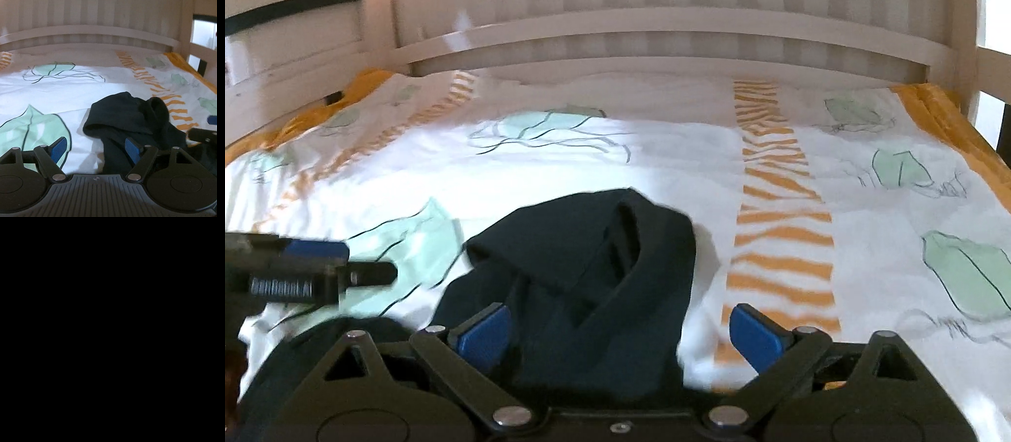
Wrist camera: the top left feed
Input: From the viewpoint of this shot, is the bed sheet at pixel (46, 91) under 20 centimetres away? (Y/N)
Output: N
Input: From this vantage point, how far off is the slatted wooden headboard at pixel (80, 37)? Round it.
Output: 80 centimetres from the camera.
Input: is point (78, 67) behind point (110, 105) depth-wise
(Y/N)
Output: Y
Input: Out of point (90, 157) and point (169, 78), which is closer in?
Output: The closer one is point (90, 157).
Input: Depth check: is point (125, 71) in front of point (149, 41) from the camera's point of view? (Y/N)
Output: Y
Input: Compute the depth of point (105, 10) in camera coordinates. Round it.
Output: It's 72 centimetres away.
